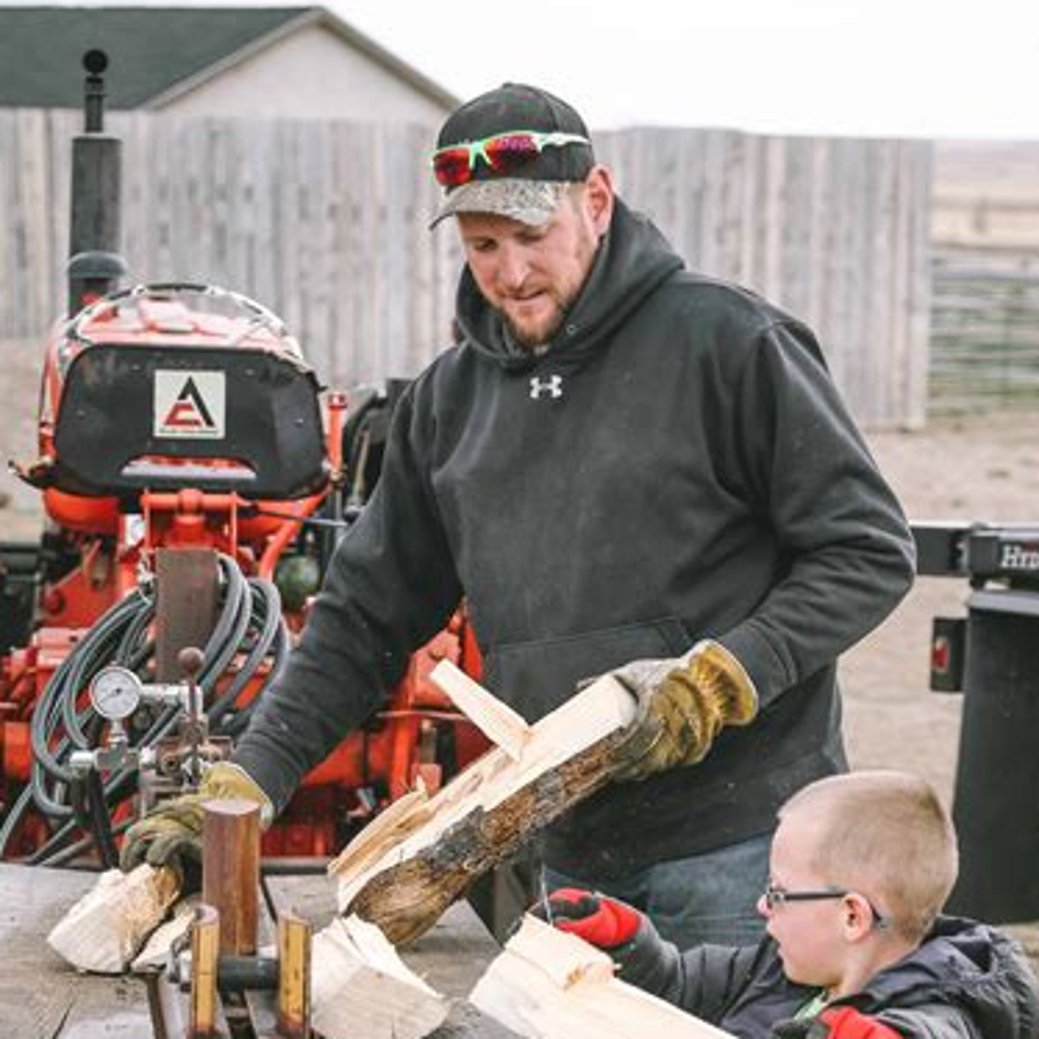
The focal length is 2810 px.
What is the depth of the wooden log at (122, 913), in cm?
423.8
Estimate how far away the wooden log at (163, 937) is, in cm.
420.3
